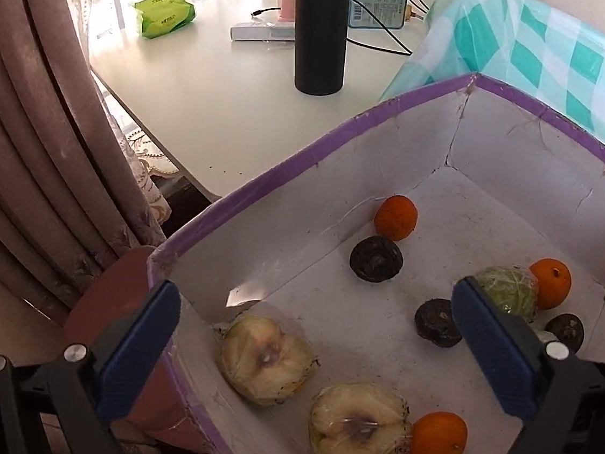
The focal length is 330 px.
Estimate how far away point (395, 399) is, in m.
0.17
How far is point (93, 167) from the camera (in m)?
0.53
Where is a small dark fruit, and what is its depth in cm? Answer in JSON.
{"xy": [376, 259], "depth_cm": 25.4}
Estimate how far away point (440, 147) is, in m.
0.32
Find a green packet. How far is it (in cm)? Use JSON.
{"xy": [167, 11], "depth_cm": 59.8}
